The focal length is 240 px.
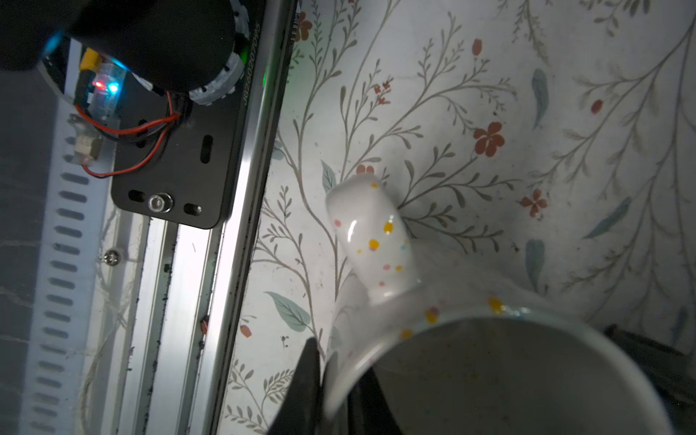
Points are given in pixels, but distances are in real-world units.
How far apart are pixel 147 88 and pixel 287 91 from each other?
7.8cm

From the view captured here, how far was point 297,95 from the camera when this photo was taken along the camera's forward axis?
0.488 ft

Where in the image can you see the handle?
[372,241]

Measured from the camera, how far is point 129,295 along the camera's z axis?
0.529 ft

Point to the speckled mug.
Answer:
[508,376]

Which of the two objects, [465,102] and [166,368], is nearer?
[465,102]

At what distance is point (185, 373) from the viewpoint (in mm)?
166

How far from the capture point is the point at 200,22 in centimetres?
10.2

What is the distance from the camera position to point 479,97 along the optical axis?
0.145 metres

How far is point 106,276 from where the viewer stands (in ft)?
0.527

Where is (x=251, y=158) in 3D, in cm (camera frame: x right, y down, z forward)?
(-5.1, -3.1, 15.0)

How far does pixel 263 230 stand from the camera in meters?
0.156

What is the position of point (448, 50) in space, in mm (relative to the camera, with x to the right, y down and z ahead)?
(67, -89, 144)

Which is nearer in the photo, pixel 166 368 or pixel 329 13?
pixel 329 13

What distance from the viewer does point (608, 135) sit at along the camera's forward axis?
0.144m

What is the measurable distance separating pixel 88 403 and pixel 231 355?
0.346 feet

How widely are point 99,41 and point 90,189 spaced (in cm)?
11.0

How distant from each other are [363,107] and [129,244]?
0.559ft
